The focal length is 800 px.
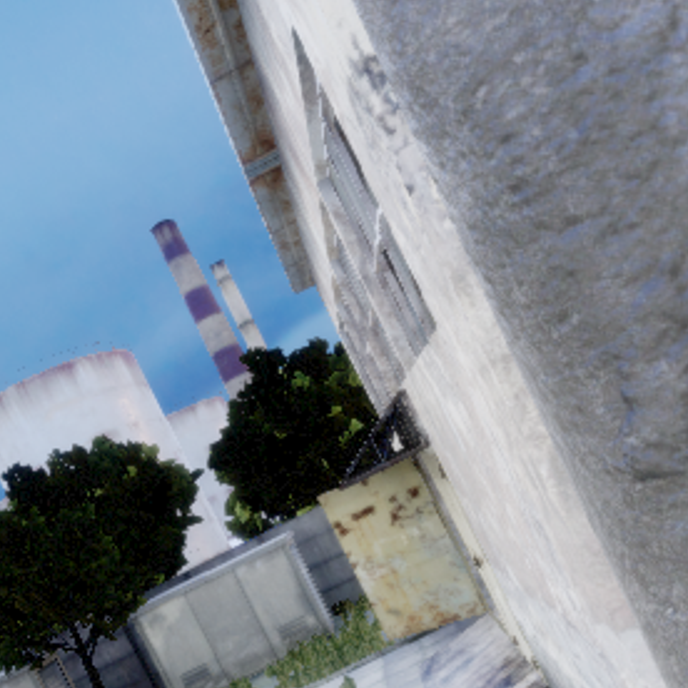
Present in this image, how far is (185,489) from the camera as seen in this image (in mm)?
31507

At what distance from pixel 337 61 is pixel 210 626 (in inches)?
831

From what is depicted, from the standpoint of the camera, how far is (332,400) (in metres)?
30.5

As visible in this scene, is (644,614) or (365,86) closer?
(644,614)

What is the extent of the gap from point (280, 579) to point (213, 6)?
17549mm

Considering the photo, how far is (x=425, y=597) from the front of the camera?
1731 cm

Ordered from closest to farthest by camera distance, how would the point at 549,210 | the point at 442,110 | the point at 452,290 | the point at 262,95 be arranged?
the point at 549,210 < the point at 442,110 < the point at 452,290 < the point at 262,95

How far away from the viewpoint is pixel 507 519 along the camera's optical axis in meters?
7.59

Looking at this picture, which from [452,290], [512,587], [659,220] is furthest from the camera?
[512,587]

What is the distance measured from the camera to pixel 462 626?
1792 cm

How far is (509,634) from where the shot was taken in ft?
44.2

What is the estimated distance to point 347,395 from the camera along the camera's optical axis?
3083 cm

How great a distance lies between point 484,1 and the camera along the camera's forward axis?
2.73 feet

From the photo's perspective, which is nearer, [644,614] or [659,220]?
[659,220]

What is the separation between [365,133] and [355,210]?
3615mm

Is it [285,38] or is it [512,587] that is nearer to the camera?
[285,38]

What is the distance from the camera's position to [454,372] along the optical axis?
6.75m

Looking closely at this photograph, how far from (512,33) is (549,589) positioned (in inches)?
270

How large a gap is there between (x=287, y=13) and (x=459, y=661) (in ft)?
39.6

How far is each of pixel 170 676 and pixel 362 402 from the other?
1215 centimetres

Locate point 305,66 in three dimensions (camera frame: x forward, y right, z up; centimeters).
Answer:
(776, -34, 233)

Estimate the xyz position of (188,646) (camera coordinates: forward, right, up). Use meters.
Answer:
(23.48, -4.88, -9.50)

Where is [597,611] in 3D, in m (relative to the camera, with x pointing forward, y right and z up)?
(5.34, 1.78, -1.89)
